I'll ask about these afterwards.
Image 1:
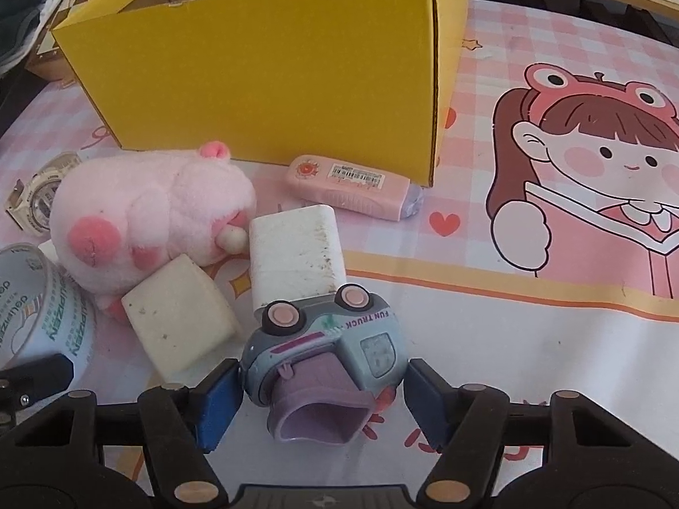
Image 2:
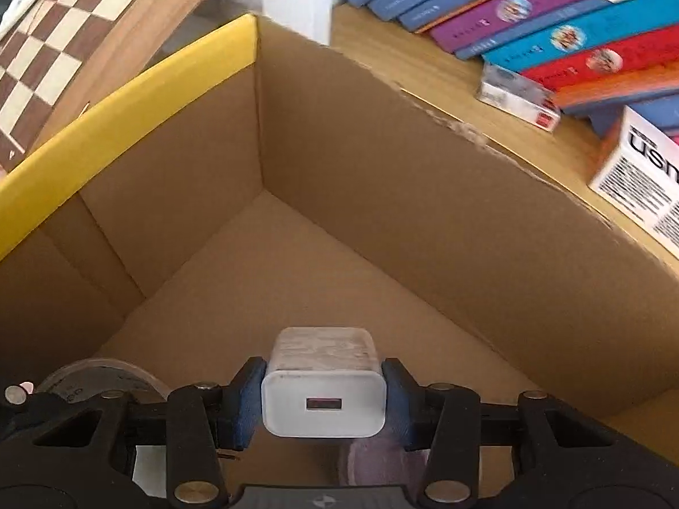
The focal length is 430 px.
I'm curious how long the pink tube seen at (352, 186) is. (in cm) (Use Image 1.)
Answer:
It's 7.5 centimetres long.
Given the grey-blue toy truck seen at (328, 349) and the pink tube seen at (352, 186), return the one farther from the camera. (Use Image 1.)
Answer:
My answer is the pink tube.
